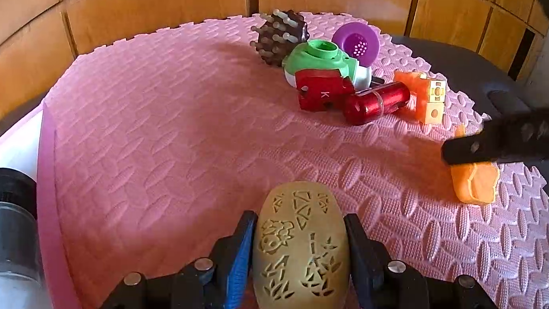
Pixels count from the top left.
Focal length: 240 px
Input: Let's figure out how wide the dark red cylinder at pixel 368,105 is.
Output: About 23 mm.
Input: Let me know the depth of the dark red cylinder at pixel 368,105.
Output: About 177 mm.
